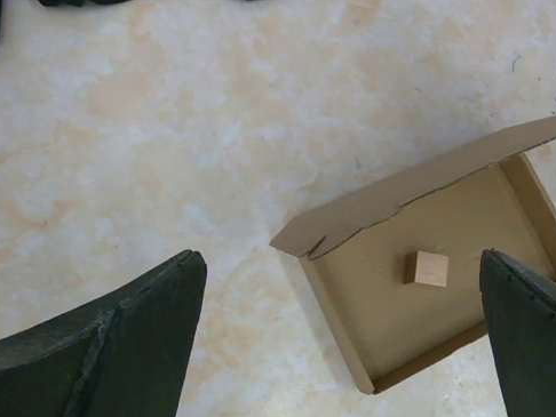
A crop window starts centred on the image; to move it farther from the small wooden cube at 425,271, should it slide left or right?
left

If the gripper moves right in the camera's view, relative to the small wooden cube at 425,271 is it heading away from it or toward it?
toward it

